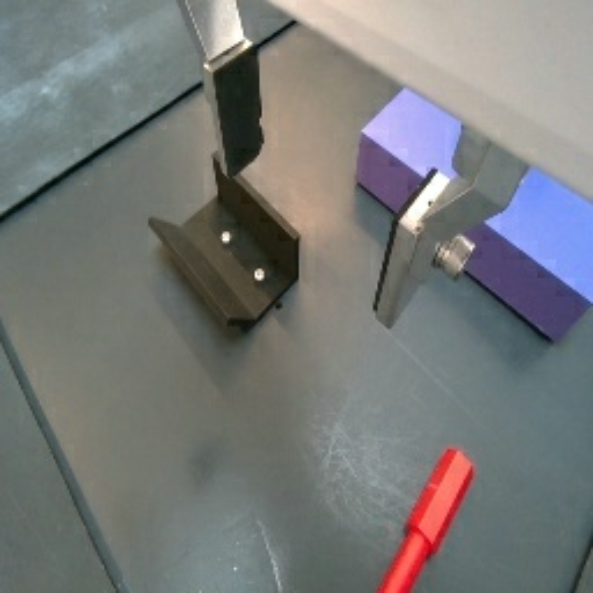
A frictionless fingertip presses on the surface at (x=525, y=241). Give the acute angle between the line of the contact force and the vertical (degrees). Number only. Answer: 2
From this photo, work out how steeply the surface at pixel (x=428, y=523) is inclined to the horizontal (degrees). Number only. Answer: 5
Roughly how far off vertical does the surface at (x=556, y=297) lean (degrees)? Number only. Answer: 1
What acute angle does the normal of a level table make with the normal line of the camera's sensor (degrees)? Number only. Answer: 34
